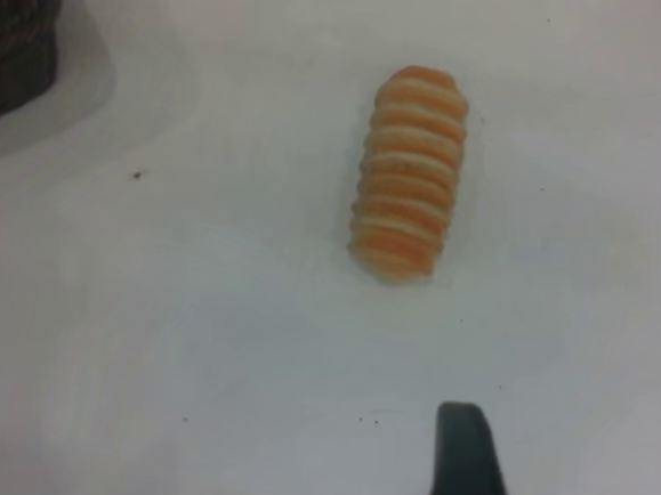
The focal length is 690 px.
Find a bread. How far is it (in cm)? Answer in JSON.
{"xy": [409, 171], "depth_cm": 43.0}
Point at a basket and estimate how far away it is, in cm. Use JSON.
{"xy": [15, 51], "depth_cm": 44.8}
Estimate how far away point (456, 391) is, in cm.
42.6
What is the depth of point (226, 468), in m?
0.417
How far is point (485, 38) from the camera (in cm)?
50.8
